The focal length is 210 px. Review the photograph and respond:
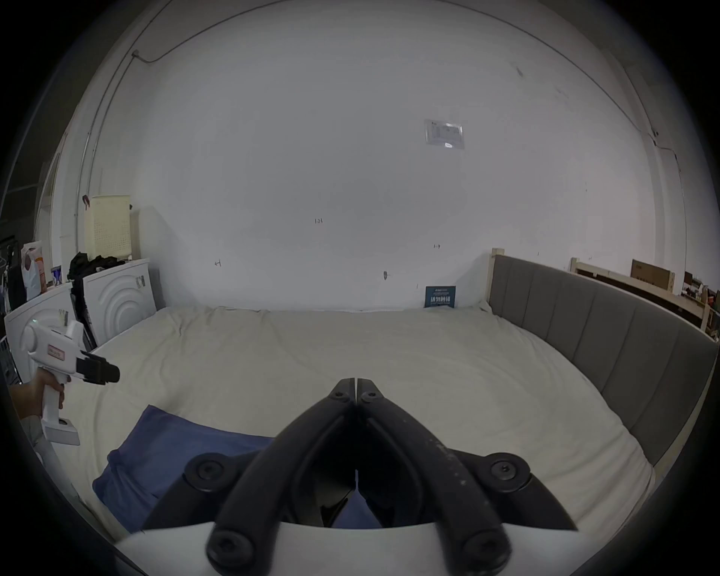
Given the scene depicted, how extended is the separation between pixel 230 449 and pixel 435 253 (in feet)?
3.744

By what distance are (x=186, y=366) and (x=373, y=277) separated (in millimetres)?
931

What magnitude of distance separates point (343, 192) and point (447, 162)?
586mm

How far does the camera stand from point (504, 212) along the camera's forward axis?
1.004 m

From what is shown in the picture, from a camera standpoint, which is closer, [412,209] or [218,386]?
[218,386]

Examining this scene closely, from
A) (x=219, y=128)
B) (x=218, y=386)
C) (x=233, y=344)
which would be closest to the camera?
(x=218, y=386)

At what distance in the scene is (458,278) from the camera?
110.6 centimetres

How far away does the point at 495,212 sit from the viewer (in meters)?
1.007

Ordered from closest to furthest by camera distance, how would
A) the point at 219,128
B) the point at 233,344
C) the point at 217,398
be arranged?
the point at 217,398
the point at 233,344
the point at 219,128

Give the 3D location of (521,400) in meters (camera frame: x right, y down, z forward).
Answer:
(0.410, 0.285, 0.390)

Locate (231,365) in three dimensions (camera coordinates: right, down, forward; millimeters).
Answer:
(-414, 246, 575)

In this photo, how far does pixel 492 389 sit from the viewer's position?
17.95 inches

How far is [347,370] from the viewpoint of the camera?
0.593 m

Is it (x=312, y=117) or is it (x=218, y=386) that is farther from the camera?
(x=312, y=117)

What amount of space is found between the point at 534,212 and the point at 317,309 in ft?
4.805

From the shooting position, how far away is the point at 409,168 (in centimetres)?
96.5

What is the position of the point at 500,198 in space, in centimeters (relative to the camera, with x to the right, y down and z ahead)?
(80.8, -52.0, 98.6)

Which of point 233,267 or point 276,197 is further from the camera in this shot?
point 233,267

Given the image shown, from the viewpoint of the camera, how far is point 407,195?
3.288 feet

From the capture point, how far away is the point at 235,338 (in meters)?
0.749

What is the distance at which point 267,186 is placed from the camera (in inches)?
38.71

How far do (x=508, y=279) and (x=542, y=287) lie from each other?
0.233 m

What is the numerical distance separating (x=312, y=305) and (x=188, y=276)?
2.957 ft
